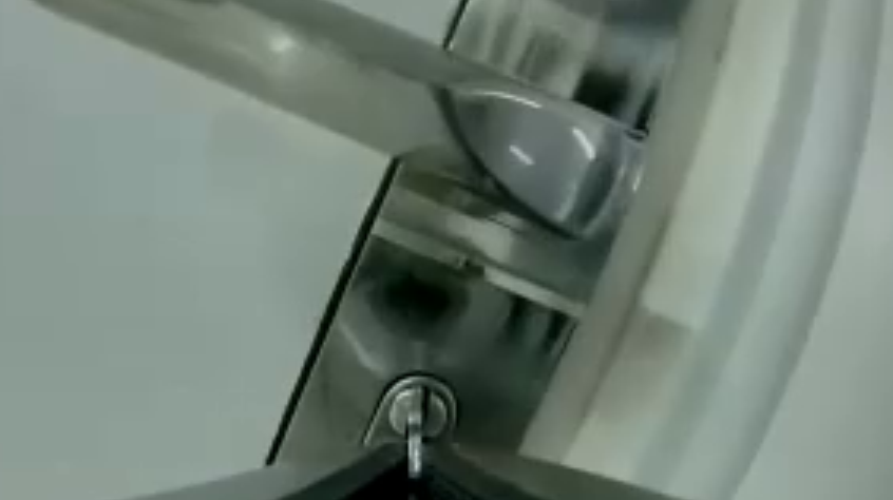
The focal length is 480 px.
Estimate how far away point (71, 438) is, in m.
0.141
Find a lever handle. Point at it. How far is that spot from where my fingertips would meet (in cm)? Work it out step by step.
Where the fingertips would meet: pixel (381, 437), depth: about 10.7 cm
Lever handle: pixel (321, 61), depth: about 7.6 cm
Ahead = object depth - fingertip depth = 7.6 - 10.7 = -3.1 cm
Right of the fingertips: about -0.8 cm
Down from the fingertips: about -7.8 cm
Straight-line distance = sqrt(ahead^2 + right^2 + down^2) = sqrt((-3.1)^2 + (-0.8)^2 + (-7.8)^2) = 8.4 cm
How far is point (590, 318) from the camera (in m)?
0.139
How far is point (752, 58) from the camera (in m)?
0.126
